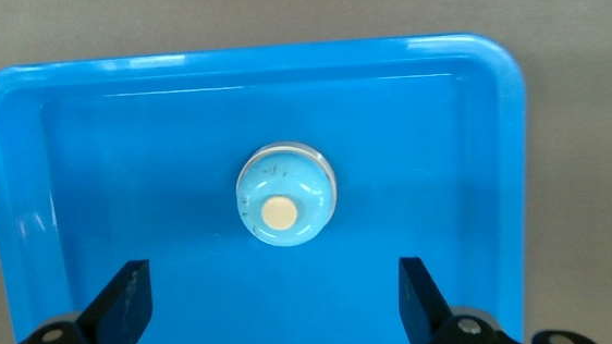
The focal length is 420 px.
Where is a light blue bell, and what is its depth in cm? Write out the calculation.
Pixel: (285, 194)
Edges: (286, 143), (286, 246)
Span in the image = 246 - 143 = 103 px
Real span ≈ 6.2 cm
Distance = focal length × real span / span in the image = 420 × 6.2 / 103 = 25.3 cm
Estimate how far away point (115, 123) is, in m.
0.283
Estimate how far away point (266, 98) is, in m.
0.271
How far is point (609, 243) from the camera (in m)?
0.269
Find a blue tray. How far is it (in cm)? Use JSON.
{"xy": [246, 58], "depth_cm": 23.7}
